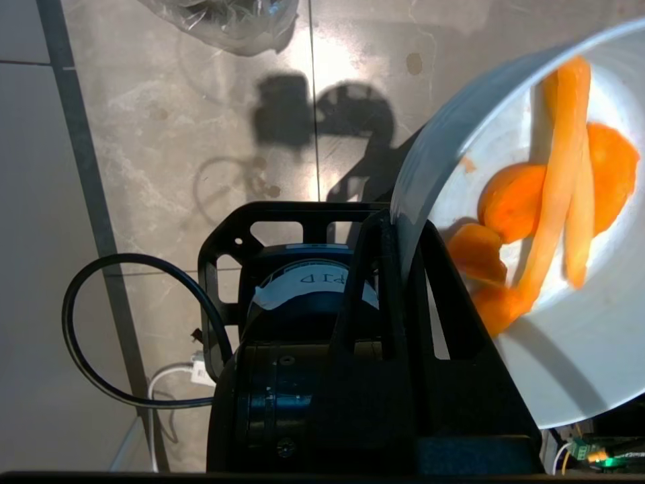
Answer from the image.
Along the camera's viewing axis, the surface at x=413, y=98 is 74.2 centimetres out.
The camera's distance to the surface at x=43, y=363 comes out to 56.5 centimetres.
In this image, the depth of the surface at x=141, y=76 is roughly 71.8 centimetres.
The surface at x=84, y=94 lies at roughly 72.2 centimetres from the camera.
The camera's distance to the surface at x=1, y=242 comes out to 50.6 centimetres.
From where the picture was taken, the surface at x=41, y=126 is about 58.4 centimetres away.
The estimated distance from the surface at x=141, y=76 to the surface at x=84, y=94 is 9.3 centimetres.
The range from the camera to the surface at x=5, y=261 is 51.2 centimetres.
